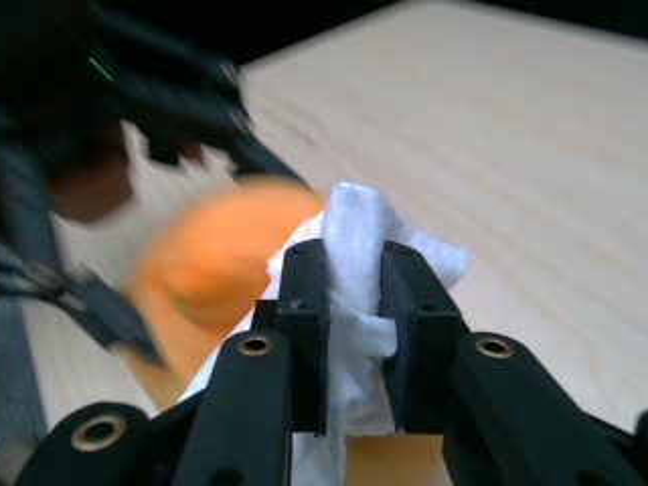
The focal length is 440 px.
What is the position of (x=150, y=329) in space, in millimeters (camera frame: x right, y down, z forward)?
(-55, 27, 137)

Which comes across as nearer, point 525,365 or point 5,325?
point 525,365

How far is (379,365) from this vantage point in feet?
0.291

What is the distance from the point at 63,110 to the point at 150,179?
10.08 inches

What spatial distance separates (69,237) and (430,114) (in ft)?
1.087

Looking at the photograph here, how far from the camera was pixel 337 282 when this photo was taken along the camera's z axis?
9.8 cm

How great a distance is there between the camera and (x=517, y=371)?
62 millimetres

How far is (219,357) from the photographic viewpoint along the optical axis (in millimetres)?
65

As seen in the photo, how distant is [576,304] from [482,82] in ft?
0.894

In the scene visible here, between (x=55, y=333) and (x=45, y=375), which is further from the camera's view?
(x=55, y=333)

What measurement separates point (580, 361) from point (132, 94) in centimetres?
24.0

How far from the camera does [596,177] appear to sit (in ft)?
1.059

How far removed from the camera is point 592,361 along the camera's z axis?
0.227m

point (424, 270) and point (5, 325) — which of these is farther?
point (5, 325)

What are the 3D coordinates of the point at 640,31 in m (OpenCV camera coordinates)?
(0.899, -0.602, 1.283)

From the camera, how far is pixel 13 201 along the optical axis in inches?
5.16

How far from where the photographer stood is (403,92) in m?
0.446

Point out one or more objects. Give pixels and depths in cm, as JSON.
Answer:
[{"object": "orange toy", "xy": [221, 264], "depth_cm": 12.8}, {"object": "crumpled tissue", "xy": [353, 252], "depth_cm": 10.6}]
